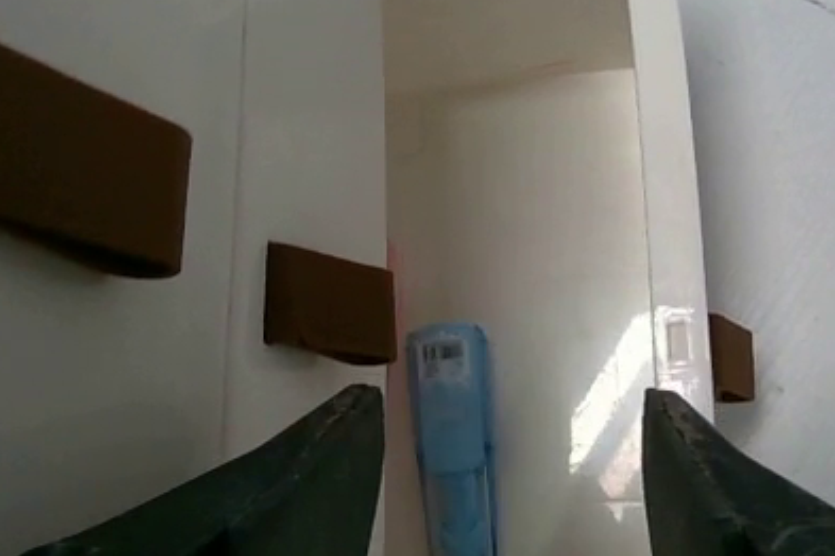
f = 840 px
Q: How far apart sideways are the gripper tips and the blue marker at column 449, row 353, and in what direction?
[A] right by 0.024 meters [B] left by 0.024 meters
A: B
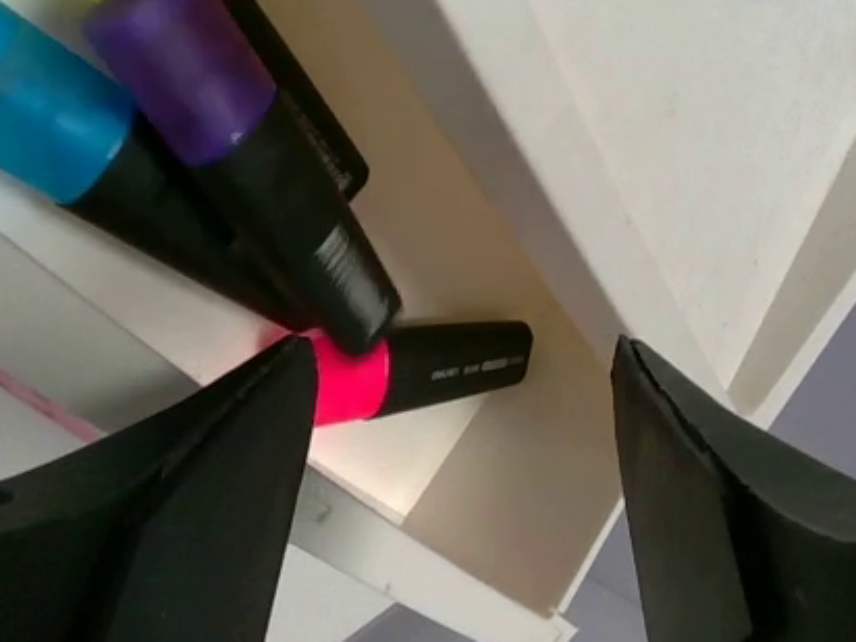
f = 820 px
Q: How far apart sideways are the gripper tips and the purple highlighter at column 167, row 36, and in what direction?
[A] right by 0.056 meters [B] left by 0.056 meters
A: B
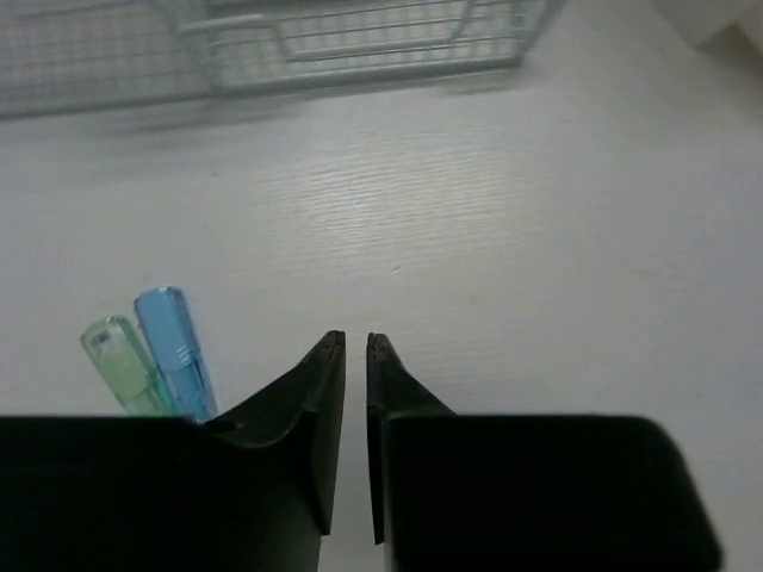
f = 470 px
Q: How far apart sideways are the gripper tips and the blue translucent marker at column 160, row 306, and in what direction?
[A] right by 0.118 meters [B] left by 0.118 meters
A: B
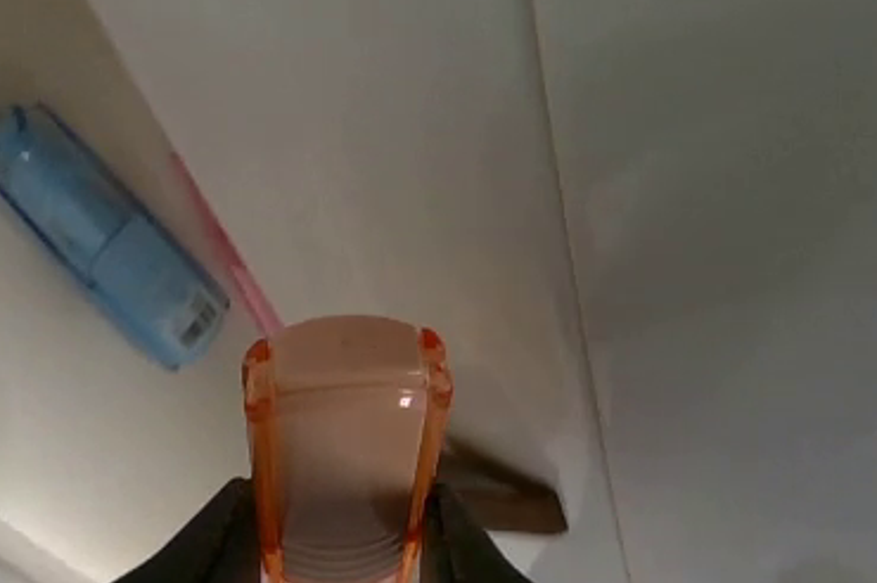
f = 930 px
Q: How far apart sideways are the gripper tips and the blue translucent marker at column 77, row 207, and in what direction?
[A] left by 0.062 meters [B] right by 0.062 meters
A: A
